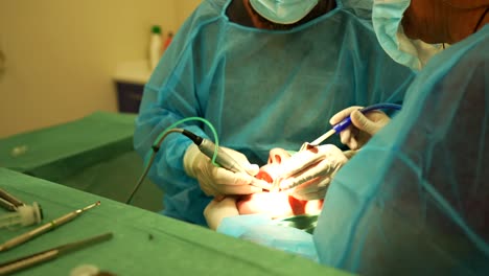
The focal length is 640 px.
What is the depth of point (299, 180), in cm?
94.6
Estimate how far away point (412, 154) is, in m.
0.666
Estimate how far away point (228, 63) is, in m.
1.084
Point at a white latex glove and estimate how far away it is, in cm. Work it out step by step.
Pixel: (222, 175)
Opposite edges: (184, 162), (268, 187)
Apparent span = sqrt((268 - 184)^2 + (187 - 162)^2) = 88 px
Real span ≈ 13.5 cm
Depth = focal length * real span / apparent span = 640 * 13.5 / 88 = 98.2 cm
